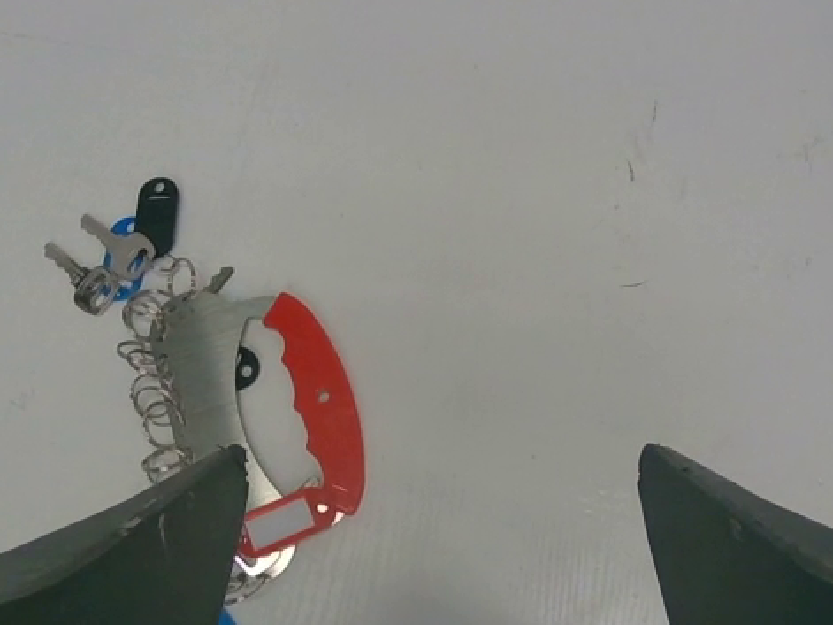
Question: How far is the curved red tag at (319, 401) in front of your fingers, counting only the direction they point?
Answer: around 5.1 in

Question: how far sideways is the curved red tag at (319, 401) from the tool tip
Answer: left 2.5 in

